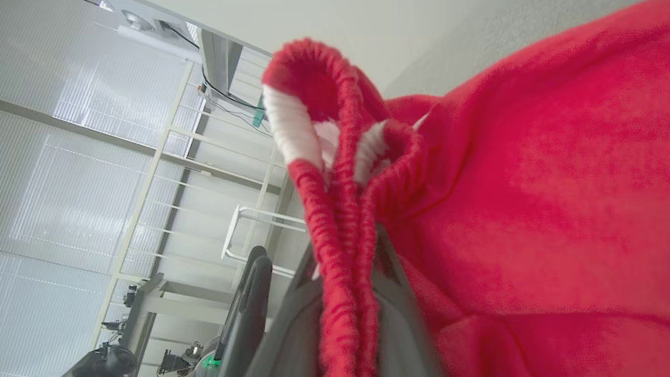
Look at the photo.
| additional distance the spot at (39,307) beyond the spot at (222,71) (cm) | 65 |
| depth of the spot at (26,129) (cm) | 185 |
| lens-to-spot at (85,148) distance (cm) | 193 |
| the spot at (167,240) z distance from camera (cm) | 196 |
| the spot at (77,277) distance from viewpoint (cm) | 189 |
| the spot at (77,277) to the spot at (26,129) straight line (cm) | 83 |
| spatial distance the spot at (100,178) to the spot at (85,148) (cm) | 18 |
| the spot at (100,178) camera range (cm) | 193 |
